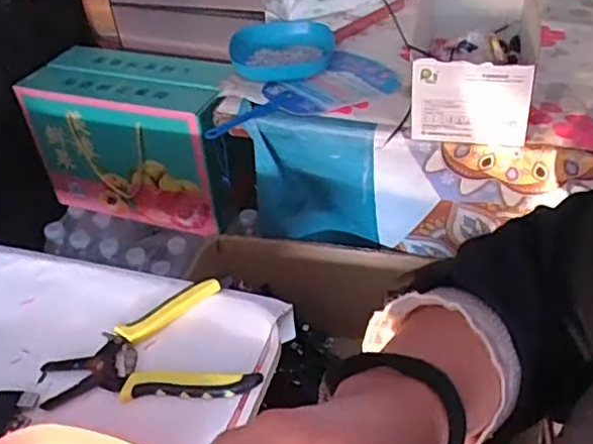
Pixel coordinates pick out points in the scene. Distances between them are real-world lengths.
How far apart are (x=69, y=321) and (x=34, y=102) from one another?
55.2 centimetres

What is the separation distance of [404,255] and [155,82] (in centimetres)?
46.9

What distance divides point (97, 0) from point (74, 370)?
0.745 metres

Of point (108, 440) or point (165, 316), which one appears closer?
point (108, 440)

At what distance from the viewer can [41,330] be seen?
536mm

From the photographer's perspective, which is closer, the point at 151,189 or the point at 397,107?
the point at 397,107

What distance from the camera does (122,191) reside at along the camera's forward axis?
1.028 meters

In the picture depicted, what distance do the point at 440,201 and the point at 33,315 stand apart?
1.449ft

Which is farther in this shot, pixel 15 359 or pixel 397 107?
pixel 397 107

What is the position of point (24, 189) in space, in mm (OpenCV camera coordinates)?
(-441, -54, 1030)

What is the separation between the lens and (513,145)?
64.3 cm

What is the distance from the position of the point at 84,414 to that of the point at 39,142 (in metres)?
0.683

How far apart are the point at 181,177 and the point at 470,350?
28.44 inches

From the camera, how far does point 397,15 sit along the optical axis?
878 millimetres

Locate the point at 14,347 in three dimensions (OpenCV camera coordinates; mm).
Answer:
(-231, 103, 527)

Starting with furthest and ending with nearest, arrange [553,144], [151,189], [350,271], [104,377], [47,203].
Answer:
[47,203], [151,189], [350,271], [553,144], [104,377]

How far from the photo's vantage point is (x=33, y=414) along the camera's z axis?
47.0 centimetres

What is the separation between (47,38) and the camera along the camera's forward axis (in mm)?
1017

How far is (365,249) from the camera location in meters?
0.811

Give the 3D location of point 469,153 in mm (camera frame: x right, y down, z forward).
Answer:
(188, -74, 663)

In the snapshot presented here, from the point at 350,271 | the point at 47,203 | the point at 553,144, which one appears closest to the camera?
the point at 553,144

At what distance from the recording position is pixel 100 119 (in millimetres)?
939

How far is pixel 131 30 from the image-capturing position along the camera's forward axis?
3.443ft
